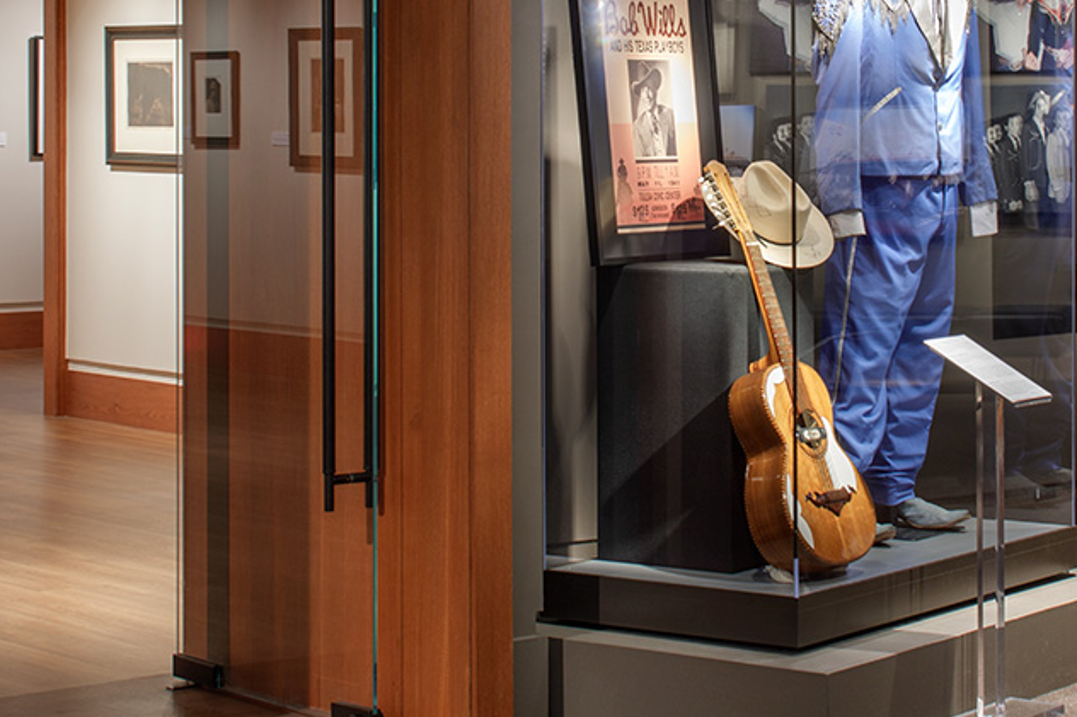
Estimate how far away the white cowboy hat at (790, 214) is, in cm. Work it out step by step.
Edge pixels: (762, 160), (807, 268)
Actual size: about 28.8 cm
Size in pixels = sqrt((807 - 762)^2 + (268 - 160)^2) = 117 px
Focal length: about 2120 px
Depth = focal length * actual size / size in pixels = 2120 * 28.8 / 117 = 521.8 cm
